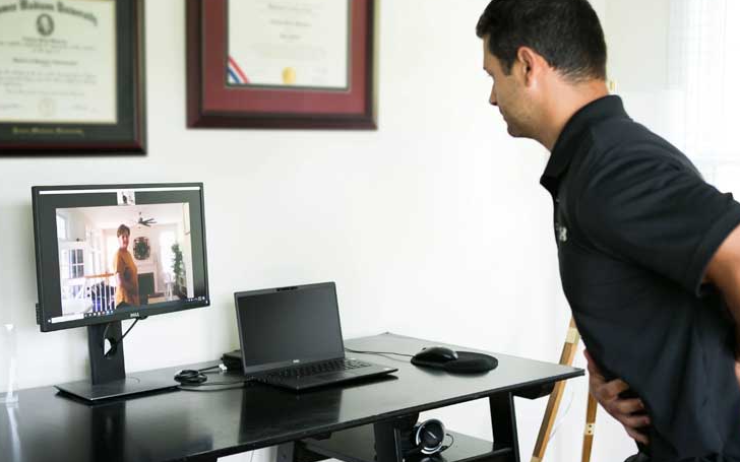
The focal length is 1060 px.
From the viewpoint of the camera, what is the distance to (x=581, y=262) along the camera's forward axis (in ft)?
5.63

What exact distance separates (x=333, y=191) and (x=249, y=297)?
0.53 metres

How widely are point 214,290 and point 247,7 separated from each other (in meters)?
0.78

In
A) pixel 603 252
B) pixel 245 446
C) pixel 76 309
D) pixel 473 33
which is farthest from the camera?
pixel 473 33

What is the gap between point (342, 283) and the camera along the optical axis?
319 cm

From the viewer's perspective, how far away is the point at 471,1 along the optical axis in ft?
11.3

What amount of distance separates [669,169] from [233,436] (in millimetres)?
1032

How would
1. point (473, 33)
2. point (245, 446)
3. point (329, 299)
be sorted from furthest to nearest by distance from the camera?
point (473, 33), point (329, 299), point (245, 446)

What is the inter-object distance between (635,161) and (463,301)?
6.40 ft

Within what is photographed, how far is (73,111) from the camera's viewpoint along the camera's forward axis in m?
2.61

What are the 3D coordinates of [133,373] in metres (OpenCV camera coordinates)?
(-0.61, 0.37, 2.73)

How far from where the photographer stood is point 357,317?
3.24 metres

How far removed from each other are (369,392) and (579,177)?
1.02m

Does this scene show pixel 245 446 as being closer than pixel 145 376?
Yes

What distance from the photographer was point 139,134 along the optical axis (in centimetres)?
272

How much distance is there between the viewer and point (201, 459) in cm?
202

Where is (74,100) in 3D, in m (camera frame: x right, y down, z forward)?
(-0.73, -0.32, 2.61)

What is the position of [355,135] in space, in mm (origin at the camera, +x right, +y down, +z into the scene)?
(-44, -288, 3201)

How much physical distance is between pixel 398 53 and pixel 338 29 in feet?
0.83

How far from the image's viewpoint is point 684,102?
3701 millimetres

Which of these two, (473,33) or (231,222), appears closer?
(231,222)

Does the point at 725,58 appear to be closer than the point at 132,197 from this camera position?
No

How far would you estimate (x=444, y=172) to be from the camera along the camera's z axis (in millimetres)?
3447
